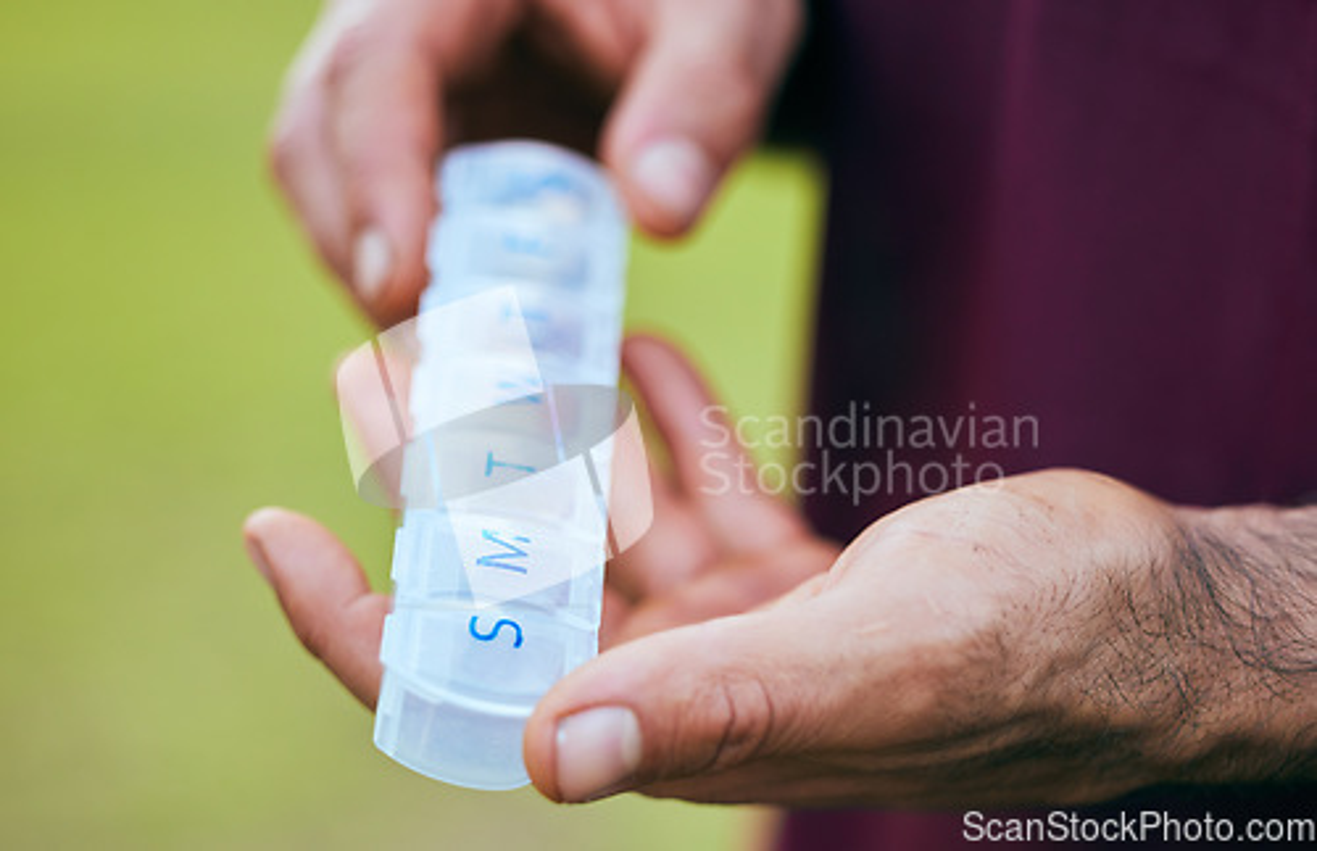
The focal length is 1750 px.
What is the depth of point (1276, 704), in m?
0.29
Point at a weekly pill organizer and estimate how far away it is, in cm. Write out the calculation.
Location: (501, 459)
Endpoints: (464, 781), (538, 143)
Size in pixels = √((538 − 464)² + (781 − 143)²) = 642 px
True size ≈ 11.5 cm
Depth = focal length × true size ÷ size in pixels = 1750 × 11.5 ÷ 642 = 31.3 cm
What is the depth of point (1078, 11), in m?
0.37
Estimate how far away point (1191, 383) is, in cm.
36.7
